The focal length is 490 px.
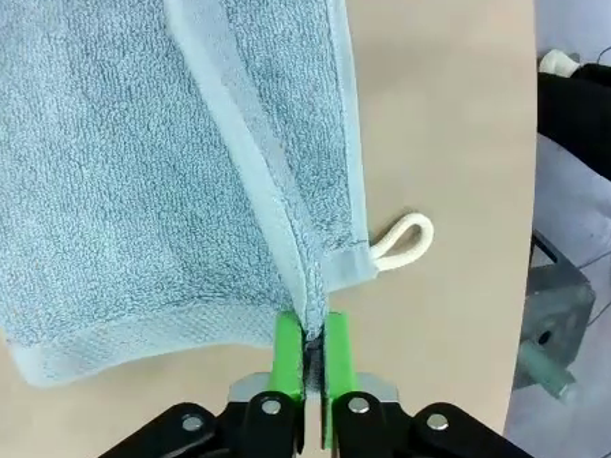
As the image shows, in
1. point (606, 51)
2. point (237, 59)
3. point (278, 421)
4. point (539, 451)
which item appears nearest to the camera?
point (278, 421)

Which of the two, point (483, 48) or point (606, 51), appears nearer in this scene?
point (483, 48)

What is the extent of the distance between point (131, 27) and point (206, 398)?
0.17 meters

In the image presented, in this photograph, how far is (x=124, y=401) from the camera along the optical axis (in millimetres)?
221

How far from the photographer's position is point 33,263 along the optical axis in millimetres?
180

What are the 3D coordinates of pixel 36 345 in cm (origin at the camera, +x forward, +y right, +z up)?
(19.1, -11.8, -5.2)

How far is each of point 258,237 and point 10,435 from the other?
0.17 meters

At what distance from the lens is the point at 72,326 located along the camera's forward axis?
192mm

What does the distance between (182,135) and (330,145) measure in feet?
0.19

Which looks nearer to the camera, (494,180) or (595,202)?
(494,180)

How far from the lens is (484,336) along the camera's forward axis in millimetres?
266

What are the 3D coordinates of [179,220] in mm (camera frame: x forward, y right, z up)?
(188, -49, 3)

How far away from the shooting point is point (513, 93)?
212mm

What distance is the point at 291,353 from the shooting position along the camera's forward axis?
0.417 ft

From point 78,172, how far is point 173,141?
0.04 meters

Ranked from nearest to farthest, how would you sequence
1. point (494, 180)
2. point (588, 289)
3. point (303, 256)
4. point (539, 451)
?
point (303, 256), point (494, 180), point (588, 289), point (539, 451)

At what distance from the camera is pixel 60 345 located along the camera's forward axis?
19.4cm

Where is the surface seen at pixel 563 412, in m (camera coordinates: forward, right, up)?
(1.857, 1.130, -0.804)

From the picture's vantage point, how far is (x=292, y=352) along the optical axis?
0.13 metres

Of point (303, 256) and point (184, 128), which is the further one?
point (184, 128)

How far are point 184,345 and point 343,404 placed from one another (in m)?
0.12

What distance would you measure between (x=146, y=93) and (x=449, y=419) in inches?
5.74

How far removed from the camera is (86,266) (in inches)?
7.32
